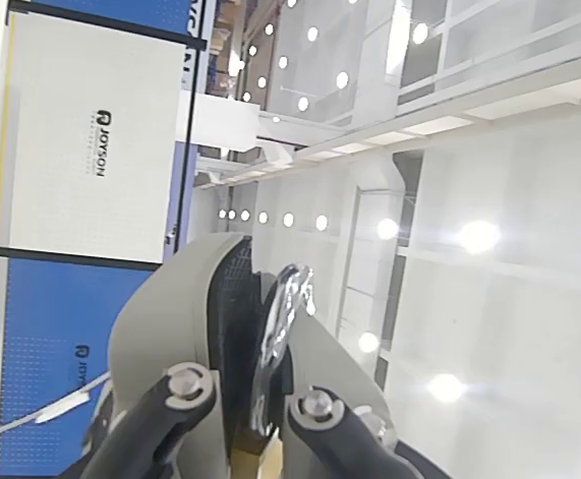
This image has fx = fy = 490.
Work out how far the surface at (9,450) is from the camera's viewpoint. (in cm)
307.5 centimeters.

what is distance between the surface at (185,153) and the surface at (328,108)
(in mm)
7927 millimeters.

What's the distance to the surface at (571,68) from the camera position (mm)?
5131 millimeters.

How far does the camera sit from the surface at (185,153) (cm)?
309.8 centimeters.

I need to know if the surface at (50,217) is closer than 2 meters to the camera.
No.

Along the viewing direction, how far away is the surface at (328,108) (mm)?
10574 millimeters.

